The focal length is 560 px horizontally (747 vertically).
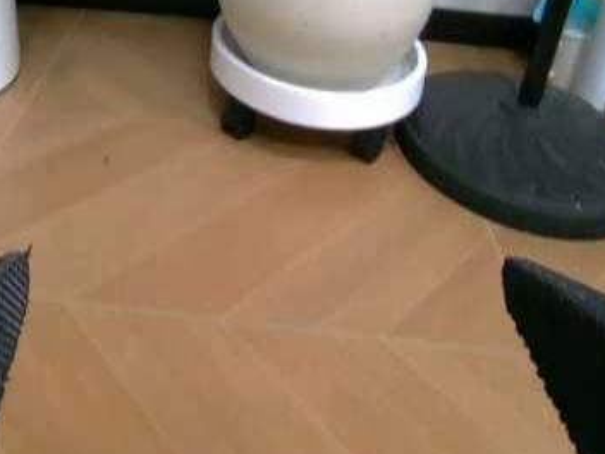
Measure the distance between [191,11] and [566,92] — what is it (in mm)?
817

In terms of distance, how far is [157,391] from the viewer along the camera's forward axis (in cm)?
60.4

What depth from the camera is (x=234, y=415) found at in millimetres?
600

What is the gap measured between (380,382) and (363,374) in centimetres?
2.1

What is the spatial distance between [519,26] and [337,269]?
2.909ft

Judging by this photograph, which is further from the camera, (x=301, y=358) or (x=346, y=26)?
(x=346, y=26)

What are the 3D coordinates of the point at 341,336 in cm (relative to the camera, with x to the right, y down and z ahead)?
(4.6, 10.3, 71.0)

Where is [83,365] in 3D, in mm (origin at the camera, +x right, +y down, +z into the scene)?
(-252, 120, 607)

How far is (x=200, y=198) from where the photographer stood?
860mm

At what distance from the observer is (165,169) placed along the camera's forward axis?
2.952ft

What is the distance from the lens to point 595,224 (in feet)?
3.026

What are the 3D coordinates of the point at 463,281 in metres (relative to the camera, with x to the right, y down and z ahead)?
(0.221, 0.058, 0.823)

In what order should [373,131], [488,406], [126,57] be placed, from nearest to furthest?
[488,406], [373,131], [126,57]

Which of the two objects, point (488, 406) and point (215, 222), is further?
point (215, 222)

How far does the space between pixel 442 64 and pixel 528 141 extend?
392mm

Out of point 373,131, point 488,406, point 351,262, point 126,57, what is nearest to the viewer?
point 488,406

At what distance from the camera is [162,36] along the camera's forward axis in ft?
4.125

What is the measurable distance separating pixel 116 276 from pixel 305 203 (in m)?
0.316

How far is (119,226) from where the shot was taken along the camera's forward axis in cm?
78.6

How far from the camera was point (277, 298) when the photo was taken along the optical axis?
0.739m

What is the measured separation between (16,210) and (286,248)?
40.4 centimetres

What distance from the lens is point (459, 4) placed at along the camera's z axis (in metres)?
1.419

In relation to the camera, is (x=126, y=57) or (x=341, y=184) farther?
(x=126, y=57)
